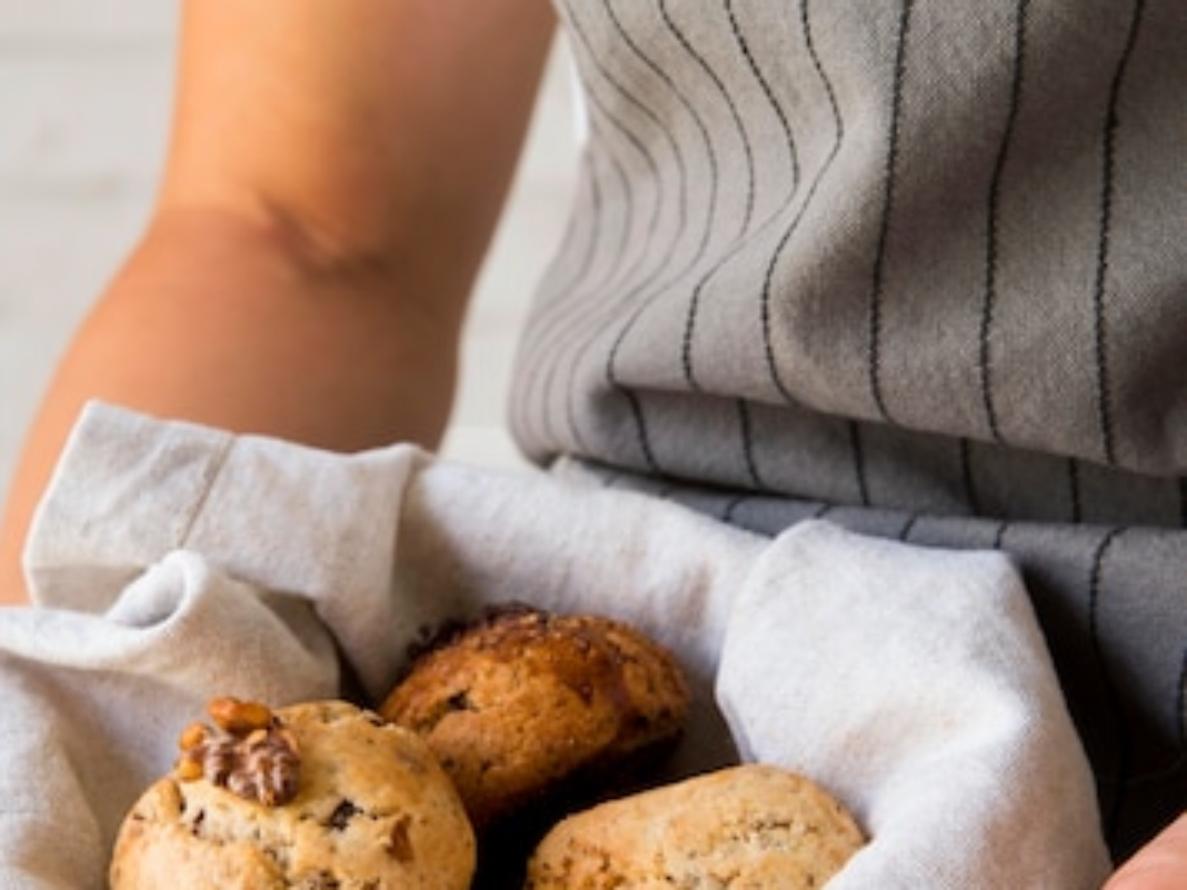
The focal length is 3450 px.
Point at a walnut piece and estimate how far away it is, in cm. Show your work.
Pixel: (241, 751)
Endpoints: (188, 728), (298, 778)
Size in the image = sqrt((298 - 188)^2 + (778 - 728)^2) = 121 px
Physical size ≈ 2.4 cm
Depth = focal length * physical size / size in the image = 3450 * 2.4 / 121 = 68.4 cm
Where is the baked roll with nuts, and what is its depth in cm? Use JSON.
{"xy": [288, 875], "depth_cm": 67.4}
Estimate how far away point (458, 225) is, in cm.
96.7
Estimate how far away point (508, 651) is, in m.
0.719
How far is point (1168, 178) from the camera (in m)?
0.703
